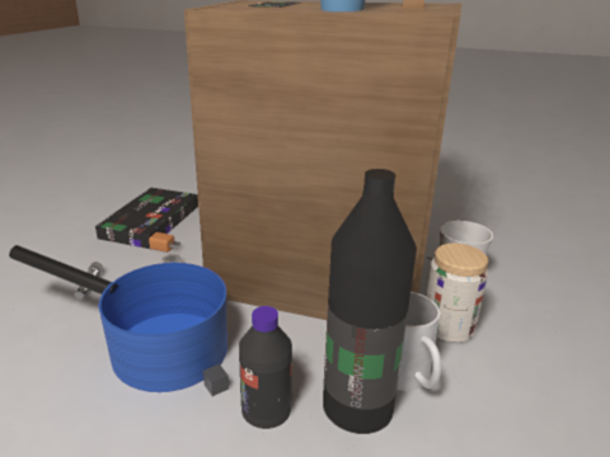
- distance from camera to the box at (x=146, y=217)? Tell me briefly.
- 103.2 cm, roughly.
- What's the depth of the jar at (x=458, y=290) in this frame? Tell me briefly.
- Depth: 72.2 cm.
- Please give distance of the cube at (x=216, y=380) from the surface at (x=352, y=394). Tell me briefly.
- 17.5 cm
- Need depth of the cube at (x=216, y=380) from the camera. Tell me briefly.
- The depth is 64.9 cm.
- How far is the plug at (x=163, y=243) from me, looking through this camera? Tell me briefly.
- It's roughly 96.0 cm from the lens.
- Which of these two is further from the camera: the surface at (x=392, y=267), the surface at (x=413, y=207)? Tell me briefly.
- That's the surface at (x=413, y=207).
